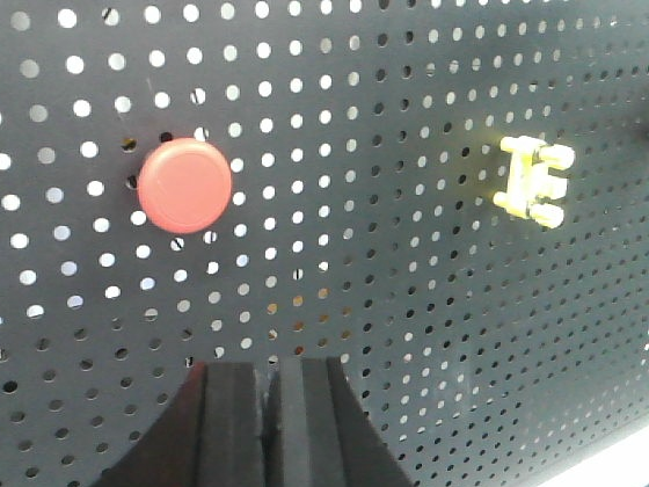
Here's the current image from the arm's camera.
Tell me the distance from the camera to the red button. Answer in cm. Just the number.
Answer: 22.5
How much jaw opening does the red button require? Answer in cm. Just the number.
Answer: 3.9
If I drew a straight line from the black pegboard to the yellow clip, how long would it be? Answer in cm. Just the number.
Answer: 9.4
